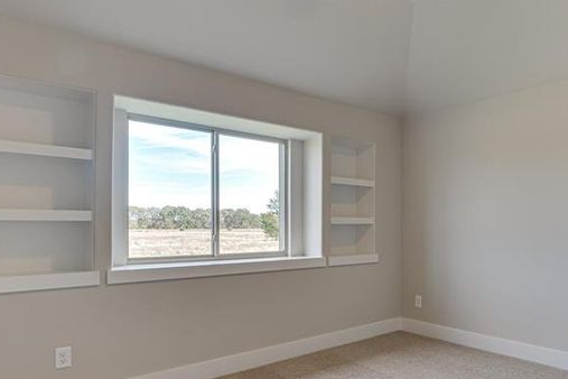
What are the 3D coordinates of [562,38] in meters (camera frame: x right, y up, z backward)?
(2.01, 1.09, -2.96)

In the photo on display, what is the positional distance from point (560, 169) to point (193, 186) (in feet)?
9.89

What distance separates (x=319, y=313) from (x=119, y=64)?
251cm

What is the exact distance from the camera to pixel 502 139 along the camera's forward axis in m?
3.69

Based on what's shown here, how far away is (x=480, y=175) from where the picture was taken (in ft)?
12.6

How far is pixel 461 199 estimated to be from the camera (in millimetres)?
4009

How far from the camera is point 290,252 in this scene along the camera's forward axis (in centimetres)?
420

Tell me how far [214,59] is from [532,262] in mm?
3010

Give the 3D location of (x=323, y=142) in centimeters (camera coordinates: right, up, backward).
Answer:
(39, 42, -411)

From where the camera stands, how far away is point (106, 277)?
298 centimetres

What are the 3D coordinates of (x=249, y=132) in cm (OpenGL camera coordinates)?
(-28, 49, -408)

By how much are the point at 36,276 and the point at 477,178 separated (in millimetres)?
3471

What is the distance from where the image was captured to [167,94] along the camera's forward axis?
10.9ft

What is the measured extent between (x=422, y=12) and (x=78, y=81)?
8.00 ft

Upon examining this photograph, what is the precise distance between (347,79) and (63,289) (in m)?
2.67

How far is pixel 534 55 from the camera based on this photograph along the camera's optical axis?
125 inches

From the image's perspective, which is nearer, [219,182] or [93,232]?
[93,232]

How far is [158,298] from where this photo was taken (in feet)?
10.4

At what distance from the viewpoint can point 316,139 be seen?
418 cm

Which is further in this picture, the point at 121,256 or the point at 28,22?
the point at 121,256
